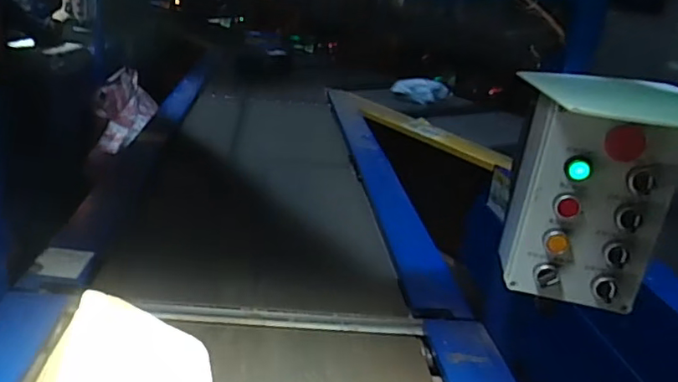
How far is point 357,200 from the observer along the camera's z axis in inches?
60.37

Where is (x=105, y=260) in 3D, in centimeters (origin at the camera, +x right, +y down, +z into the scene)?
(-46.6, 14.0, 108.5)

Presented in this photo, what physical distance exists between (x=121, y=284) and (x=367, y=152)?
1.04 meters

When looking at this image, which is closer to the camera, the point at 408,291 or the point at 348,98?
the point at 408,291

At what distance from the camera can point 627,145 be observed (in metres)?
0.65

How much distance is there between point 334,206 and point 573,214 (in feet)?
2.71

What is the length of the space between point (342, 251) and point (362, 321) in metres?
0.22

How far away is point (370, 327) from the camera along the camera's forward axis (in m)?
1.04

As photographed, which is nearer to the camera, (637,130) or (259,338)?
(637,130)

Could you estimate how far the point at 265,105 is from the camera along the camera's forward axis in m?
2.40

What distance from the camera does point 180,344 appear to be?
1.748 ft

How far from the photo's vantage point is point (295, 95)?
8.828 feet

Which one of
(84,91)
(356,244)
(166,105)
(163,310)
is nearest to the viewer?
(163,310)

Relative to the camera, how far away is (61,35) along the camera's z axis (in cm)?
247.2

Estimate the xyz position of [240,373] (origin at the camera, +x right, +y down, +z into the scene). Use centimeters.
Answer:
(-15.3, 28.0, 86.5)

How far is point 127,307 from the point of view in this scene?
53.2cm

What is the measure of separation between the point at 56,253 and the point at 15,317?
19.1 cm

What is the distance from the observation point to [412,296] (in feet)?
3.71

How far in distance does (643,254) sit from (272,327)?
1.922 ft

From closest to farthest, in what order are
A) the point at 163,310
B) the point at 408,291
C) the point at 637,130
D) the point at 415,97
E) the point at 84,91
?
the point at 637,130, the point at 163,310, the point at 408,291, the point at 84,91, the point at 415,97

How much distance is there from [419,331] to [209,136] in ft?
3.55

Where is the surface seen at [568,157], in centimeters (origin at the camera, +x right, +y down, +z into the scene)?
(26.2, -4.0, 67.1)
